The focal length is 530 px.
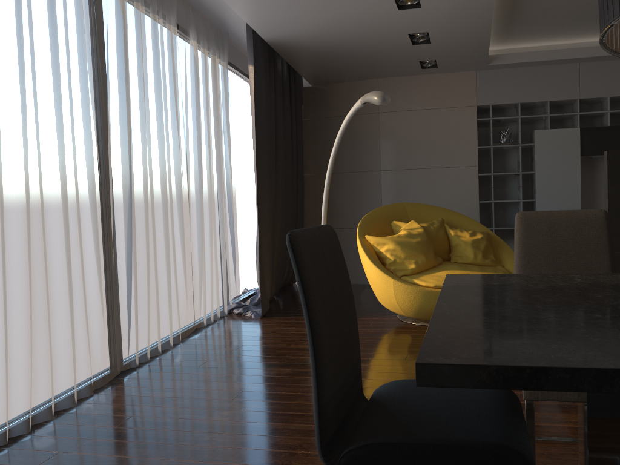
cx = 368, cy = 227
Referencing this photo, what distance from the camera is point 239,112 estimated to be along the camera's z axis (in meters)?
5.77

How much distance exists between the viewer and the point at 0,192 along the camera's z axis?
235cm

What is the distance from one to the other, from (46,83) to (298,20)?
2140 millimetres

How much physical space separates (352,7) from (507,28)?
1947 mm

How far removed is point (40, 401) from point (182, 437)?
78 centimetres

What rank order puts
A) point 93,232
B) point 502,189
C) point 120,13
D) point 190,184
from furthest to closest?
point 502,189 → point 190,184 → point 120,13 → point 93,232

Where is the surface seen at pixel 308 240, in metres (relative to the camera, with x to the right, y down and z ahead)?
(-0.15, 0.03, 1.32)

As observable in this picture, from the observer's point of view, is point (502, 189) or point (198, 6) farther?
point (502, 189)

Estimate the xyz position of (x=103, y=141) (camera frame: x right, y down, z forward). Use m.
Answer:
(-1.56, -0.51, 3.14)

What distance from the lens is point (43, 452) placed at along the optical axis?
2.28m

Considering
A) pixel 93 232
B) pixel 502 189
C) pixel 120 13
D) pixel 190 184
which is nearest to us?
pixel 93 232

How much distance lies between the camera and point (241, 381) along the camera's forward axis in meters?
3.13

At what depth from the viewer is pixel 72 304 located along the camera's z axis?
2.77m

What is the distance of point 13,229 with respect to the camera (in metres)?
2.44

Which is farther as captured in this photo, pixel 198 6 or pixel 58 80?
pixel 198 6

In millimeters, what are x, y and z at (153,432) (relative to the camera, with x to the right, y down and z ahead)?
(-990, 944, 2449)

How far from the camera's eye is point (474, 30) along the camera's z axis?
4697 millimetres

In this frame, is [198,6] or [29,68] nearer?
[29,68]

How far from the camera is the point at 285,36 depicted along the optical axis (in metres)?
4.69

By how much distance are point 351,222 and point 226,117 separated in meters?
2.17

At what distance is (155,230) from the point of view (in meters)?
3.79

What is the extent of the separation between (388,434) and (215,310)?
150 inches

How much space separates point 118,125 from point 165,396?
5.46ft
